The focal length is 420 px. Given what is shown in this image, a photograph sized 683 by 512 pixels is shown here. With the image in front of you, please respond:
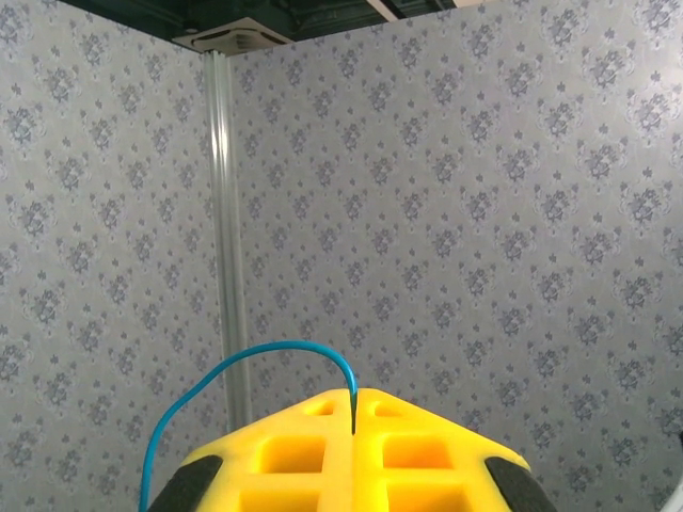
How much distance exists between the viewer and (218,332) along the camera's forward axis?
941mm

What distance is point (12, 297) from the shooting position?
1.874 ft

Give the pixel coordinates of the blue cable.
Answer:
(267,347)

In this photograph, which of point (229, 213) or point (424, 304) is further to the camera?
point (229, 213)

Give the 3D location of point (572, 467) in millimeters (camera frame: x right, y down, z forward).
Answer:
(379, 354, 695)

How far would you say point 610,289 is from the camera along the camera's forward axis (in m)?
0.633

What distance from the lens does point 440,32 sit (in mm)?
678

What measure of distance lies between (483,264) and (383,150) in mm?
266

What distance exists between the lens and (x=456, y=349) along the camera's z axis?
755 millimetres

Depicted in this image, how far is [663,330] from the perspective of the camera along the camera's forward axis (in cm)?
61.2

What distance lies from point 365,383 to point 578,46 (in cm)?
68.2

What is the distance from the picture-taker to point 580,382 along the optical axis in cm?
67.1

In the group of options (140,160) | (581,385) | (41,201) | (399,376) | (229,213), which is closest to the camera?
(41,201)

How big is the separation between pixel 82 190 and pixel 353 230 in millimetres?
459

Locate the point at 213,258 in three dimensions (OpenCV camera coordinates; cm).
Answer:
(-29.0, 0.4, 91.6)

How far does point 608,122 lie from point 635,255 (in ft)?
0.654

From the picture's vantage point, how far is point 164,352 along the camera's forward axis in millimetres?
807

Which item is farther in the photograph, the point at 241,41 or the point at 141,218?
the point at 241,41
